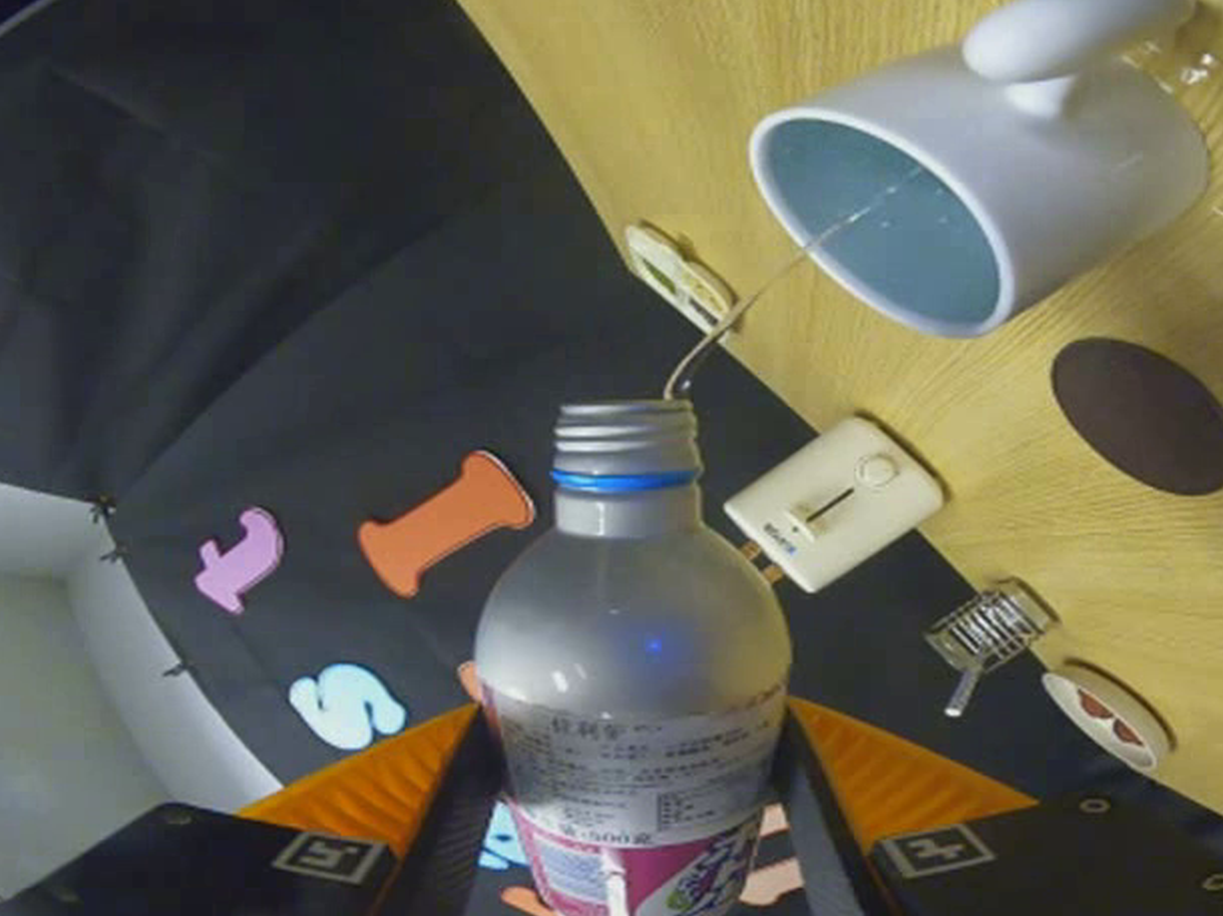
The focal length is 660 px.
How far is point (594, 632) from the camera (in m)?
0.105
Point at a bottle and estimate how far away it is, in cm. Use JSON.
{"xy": [638, 642], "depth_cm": 10.3}
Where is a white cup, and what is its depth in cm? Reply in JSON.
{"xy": [1011, 147], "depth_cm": 7.5}
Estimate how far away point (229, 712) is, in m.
0.891
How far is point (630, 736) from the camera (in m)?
0.101
